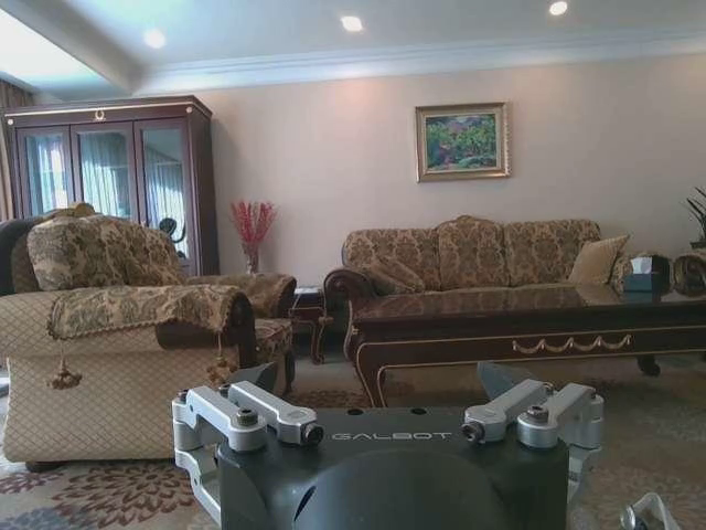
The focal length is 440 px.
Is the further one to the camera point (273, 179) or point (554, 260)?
point (273, 179)

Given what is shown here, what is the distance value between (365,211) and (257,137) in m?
1.146

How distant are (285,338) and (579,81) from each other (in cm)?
339.7

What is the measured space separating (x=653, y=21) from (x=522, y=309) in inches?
133.43

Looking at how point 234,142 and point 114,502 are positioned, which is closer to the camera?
point 114,502

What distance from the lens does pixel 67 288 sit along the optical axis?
60.93 inches

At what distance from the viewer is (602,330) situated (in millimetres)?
1652

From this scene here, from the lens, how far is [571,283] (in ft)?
10.477

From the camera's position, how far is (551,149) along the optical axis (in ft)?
12.157

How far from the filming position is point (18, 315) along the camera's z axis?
1.431 metres

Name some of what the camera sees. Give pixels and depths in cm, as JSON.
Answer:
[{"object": "table", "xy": [530, 324], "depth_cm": 165.2}]

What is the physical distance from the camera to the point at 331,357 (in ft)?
10.507

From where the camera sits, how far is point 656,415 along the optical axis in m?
1.815

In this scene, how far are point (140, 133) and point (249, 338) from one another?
8.428ft

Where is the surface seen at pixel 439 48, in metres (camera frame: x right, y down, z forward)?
(0.731, -1.914, 3.710)

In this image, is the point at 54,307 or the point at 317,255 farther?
the point at 317,255

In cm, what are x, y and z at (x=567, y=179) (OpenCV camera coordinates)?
(182.5, -78.6, 370.6)

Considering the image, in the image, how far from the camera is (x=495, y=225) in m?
3.527
